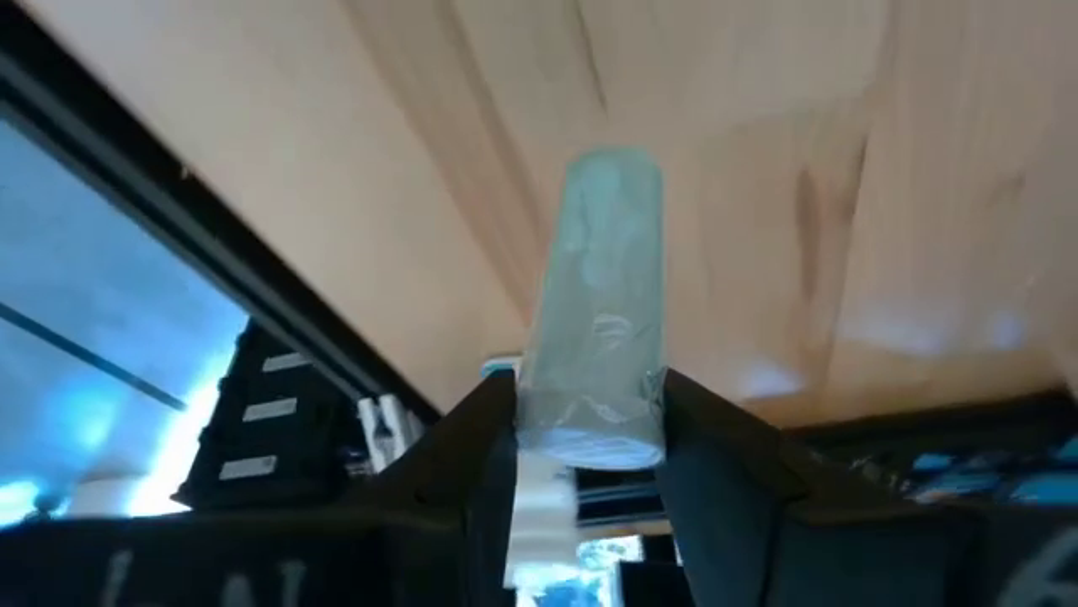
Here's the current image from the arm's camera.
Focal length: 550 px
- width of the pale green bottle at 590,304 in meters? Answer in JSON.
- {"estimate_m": 0.024}
